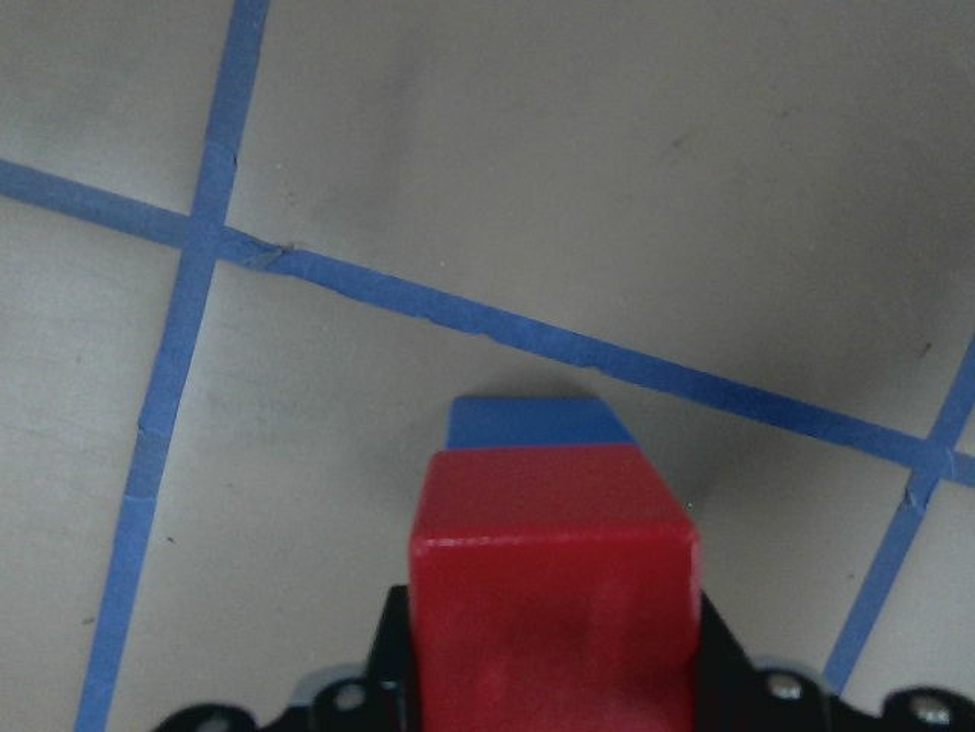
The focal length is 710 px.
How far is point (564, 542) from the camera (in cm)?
12.2
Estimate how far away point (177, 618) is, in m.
0.230
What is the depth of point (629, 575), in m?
0.123
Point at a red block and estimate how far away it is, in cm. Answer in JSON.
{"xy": [556, 578], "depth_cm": 12.2}
